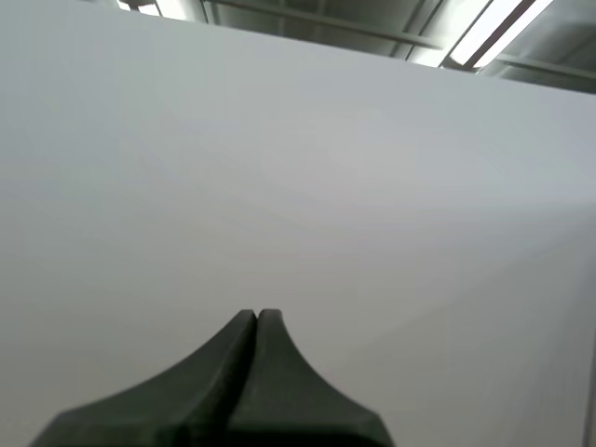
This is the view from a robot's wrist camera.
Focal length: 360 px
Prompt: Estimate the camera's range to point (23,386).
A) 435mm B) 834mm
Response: A

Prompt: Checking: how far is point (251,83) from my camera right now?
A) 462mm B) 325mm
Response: A

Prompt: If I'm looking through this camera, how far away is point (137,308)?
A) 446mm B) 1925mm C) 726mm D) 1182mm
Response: A

